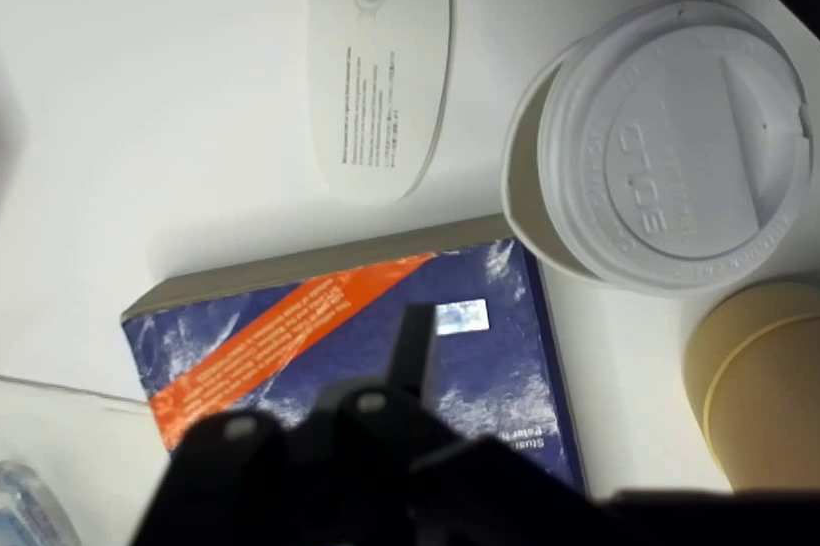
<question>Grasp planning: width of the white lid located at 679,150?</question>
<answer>0.08 m</answer>
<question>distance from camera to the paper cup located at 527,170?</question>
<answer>0.23 m</answer>
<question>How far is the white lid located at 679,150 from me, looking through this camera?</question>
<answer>0.21 m</answer>
